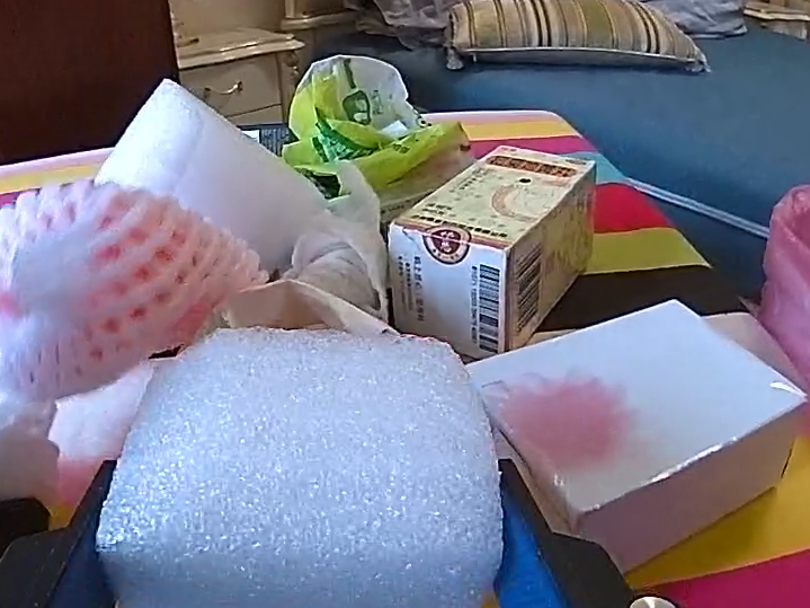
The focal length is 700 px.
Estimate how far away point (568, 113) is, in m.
1.081
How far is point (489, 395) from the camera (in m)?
0.188
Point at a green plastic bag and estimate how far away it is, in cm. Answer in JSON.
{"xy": [358, 125], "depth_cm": 32.3}
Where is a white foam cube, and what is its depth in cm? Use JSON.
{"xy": [302, 509], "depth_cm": 10.3}
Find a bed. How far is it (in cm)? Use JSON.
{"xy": [753, 103], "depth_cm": 101.2}
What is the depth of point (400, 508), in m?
0.103
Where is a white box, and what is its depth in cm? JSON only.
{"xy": [640, 430], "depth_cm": 16.7}
